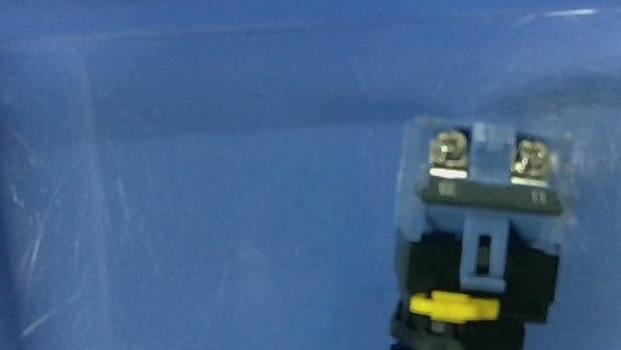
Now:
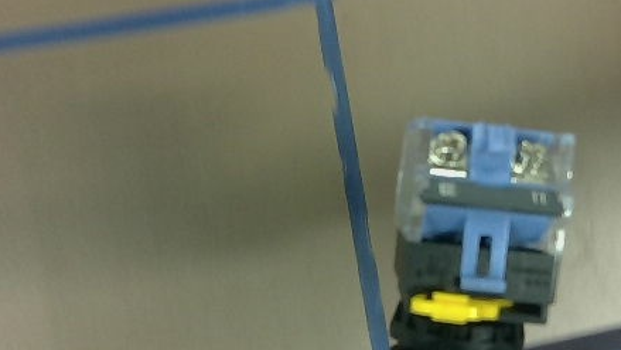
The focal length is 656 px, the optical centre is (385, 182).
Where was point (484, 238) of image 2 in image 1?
moved
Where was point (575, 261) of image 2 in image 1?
out of view
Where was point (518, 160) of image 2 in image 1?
moved
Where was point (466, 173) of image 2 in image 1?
moved
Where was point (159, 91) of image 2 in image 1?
out of view
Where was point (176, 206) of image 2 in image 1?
out of view
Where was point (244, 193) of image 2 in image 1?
out of view
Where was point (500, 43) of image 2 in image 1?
out of view
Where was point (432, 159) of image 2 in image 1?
moved
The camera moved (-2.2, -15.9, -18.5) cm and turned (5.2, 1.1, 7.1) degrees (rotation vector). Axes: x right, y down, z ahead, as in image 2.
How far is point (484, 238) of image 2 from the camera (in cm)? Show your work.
Match in image 1: it moved, so can't triangulate
Depth ≈ 12.9 cm
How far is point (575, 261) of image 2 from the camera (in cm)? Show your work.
Match in image 1: out of view, so can't triangulate
Depth ≈ 37.4 cm
